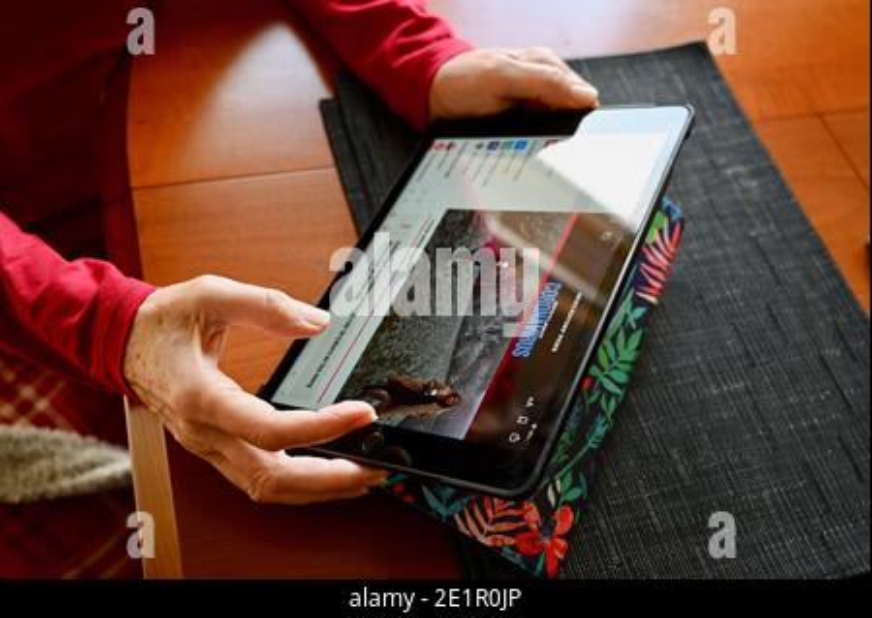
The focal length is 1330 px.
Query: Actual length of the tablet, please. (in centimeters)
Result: about 25.2 centimeters
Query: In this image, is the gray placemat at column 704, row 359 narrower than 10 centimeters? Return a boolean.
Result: false
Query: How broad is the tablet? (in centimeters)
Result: about 14.4 centimeters
